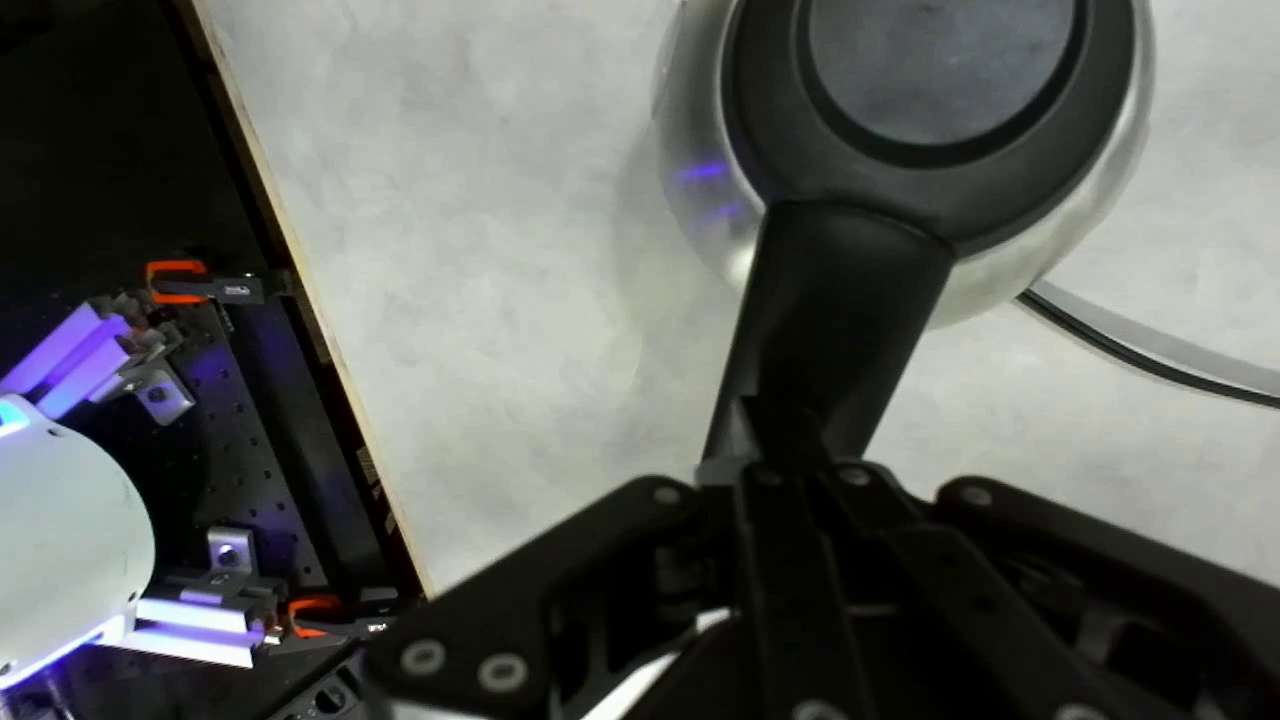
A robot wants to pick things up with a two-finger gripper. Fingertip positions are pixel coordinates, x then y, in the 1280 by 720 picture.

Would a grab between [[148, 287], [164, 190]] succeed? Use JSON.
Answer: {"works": false, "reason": "slips"}

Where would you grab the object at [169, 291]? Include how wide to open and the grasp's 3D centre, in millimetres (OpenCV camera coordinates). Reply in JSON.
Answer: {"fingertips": [[210, 254], [222, 308]], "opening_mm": 35, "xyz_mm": [-270, -53, 470]}

